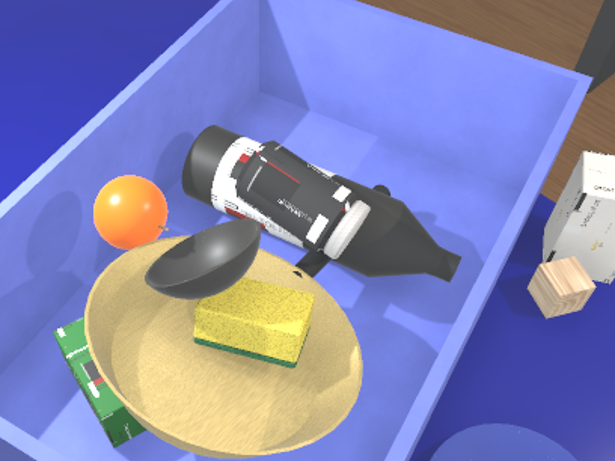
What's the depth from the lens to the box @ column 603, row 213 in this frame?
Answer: 0.725 metres
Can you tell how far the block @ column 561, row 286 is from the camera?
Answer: 0.739 metres
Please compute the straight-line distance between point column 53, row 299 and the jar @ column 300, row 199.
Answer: 0.281 metres
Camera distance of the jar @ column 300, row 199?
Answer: 0.659 metres
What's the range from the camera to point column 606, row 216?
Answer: 0.727 metres
